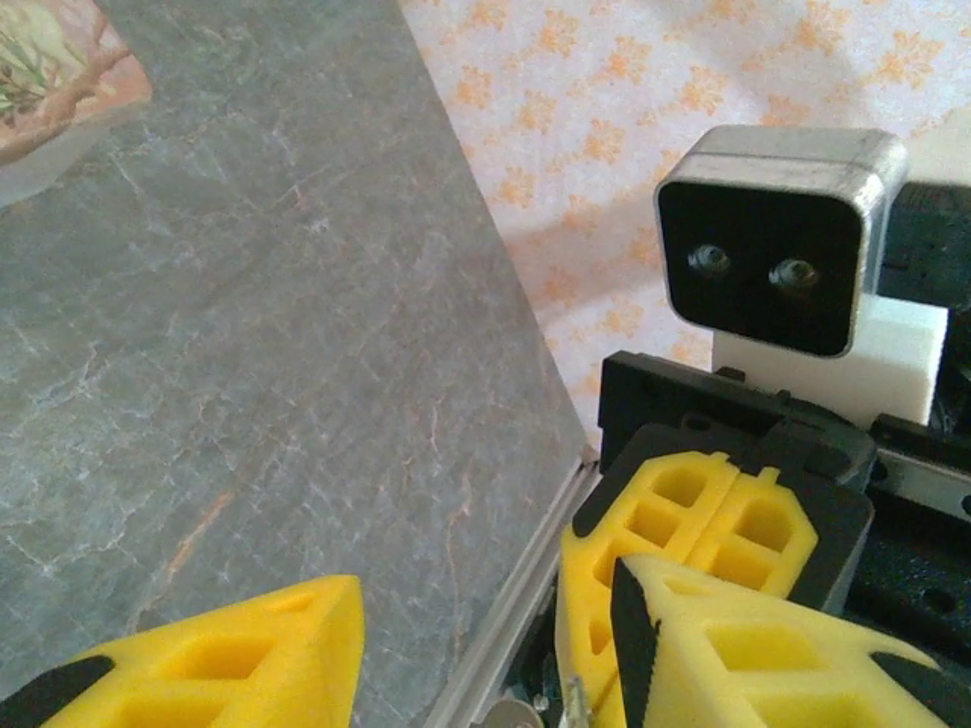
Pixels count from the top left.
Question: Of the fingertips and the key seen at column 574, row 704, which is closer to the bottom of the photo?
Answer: The key seen at column 574, row 704.

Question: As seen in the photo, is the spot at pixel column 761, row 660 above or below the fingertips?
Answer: Below.

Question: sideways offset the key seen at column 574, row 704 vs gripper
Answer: 0.6 in to the right.

